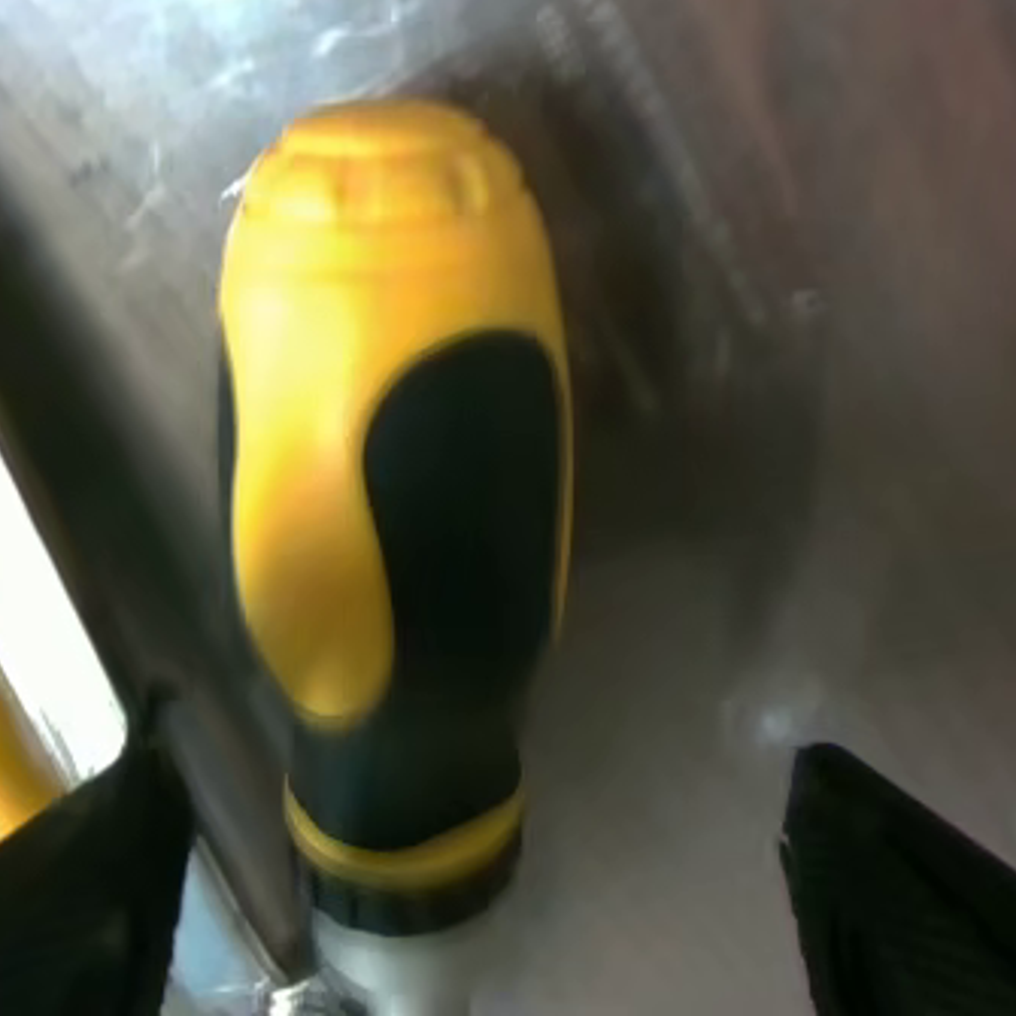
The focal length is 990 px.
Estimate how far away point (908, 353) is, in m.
0.101
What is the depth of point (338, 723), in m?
0.086
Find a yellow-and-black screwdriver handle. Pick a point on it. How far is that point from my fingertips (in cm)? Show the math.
Where the fingertips would meet: at (477, 827), depth ~ 9.5 cm
Yellow-and-black screwdriver handle: at (389, 313), depth ~ 7.4 cm
Forward = object depth - fingertip depth = 7.4 - 9.5 = -2.1 cm
Right of the fingertips ~ -0.7 cm
Down from the fingertips ~ -4.6 cm
Straight-line distance = sqrt(forward**2 + right**2 + down**2) = sqrt((-2.1)**2 + (-0.7)**2 + (-4.6)**2) = 5.1 cm
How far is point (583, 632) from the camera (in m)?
0.115
